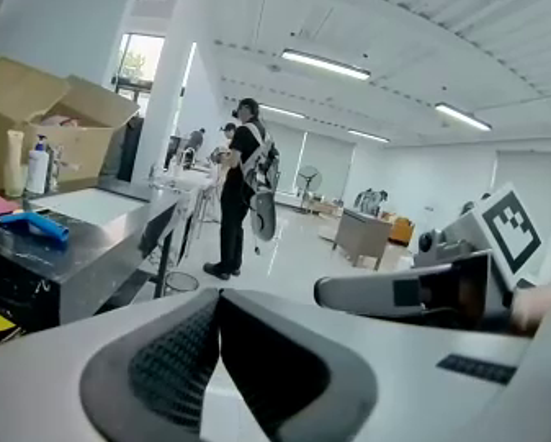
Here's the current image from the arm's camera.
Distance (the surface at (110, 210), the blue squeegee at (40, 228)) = 0.32 metres
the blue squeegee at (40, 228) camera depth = 0.38 metres
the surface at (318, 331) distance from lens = 0.08 metres
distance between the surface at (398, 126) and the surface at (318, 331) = 4.99 metres
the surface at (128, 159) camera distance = 1.91 metres
